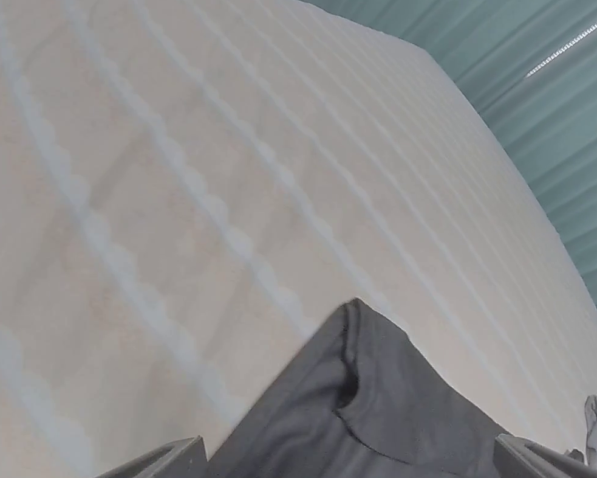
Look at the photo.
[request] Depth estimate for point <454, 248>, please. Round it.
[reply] 15 inches
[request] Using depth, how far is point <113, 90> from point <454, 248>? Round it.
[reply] 16 inches
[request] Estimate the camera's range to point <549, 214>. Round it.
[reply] 49 inches
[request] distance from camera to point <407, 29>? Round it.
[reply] 55 inches
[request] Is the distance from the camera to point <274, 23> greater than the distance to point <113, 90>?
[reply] yes
